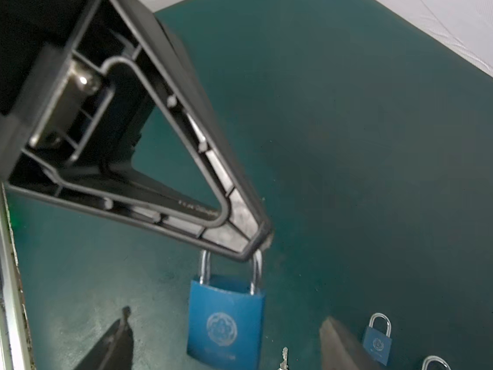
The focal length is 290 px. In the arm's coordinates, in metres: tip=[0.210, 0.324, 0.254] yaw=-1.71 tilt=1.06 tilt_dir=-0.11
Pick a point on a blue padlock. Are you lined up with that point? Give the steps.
Blue padlock: at (224, 334)
Where the gripper would land if lowered vertically: (223, 335)
Gap right in the image ≈ 0.001 m
Gap up in the image ≈ 0.000 m
Image right, in the arm's axes = (cos(yaw), sin(yaw)) = (cos(-1.71), sin(-1.71)) = (-0.139, -0.990)
Image up, in the arm's axes = (-sin(yaw), cos(yaw)) = (0.990, -0.139)
Move = gap right × image right + gap up × image up = 0.001 × (-0.139, -0.990) + 0.000 × (0.990, -0.139) = (0.000, -0.001) m
New position = tip + move = (0.210, 0.324) + (0.000, -0.001) = (0.210, 0.323) m
Distance to move = √(0.000² + (-0.001)²) = 0.001 m
Lined up (within 0.02 m)? 0.001 < 0.02, so yes
